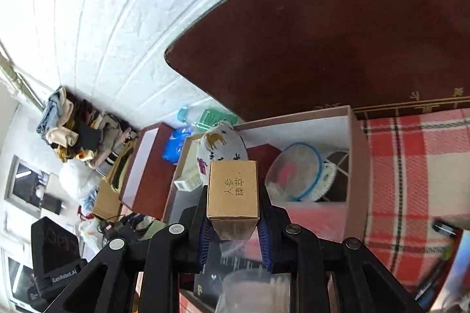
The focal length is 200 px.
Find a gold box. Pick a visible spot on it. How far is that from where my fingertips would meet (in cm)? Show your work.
Where the fingertips would meet: pixel (235, 194), depth ~ 12.9 cm
Gold box: pixel (233, 193), depth ~ 9.6 cm
Ahead = object depth - fingertip depth = 9.6 - 12.9 = -3.3 cm
Right of the fingertips ~ -0.2 cm
Down from the fingertips ~ -0.9 cm
Distance = sqrt(ahead**2 + right**2 + down**2) = sqrt((-3.3)**2 + (-0.2)**2 + (-0.9)**2) = 3.4 cm
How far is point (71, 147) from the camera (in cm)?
54.4
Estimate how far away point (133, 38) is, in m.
0.272
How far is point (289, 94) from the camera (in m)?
0.284
